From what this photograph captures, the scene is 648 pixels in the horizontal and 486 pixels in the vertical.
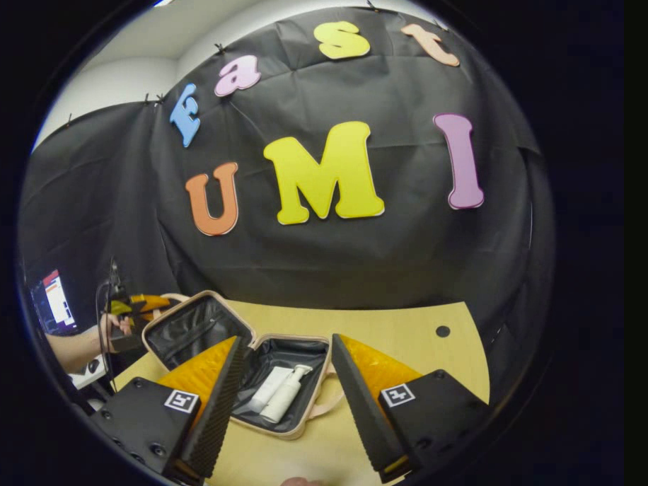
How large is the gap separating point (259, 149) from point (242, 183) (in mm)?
178

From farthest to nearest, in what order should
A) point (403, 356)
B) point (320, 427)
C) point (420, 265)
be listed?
point (420, 265) → point (403, 356) → point (320, 427)

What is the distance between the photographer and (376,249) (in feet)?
2.658

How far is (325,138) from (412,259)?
21.87 inches

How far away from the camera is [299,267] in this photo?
0.930 meters

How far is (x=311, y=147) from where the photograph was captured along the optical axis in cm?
76.4

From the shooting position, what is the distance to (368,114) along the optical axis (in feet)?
2.180

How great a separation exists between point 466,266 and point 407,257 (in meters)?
0.238

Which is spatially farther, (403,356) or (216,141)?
(216,141)

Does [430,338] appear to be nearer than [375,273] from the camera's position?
Yes

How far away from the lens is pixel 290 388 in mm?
447

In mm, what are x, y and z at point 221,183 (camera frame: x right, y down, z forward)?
(-437, -309, 923)

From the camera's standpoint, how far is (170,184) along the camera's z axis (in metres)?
1.005

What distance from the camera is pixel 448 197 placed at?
67.8 cm

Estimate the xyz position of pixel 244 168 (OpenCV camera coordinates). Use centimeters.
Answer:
(-30.8, -35.5, 86.6)

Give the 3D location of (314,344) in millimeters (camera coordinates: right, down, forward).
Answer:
(-17, 318, 596)

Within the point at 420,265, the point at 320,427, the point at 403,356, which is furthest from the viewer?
the point at 420,265

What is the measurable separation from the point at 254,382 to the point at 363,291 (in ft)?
1.804

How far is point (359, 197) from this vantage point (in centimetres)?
77.1

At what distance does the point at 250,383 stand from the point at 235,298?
68.2cm

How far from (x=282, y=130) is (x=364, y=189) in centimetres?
38.8

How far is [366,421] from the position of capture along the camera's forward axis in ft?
0.225
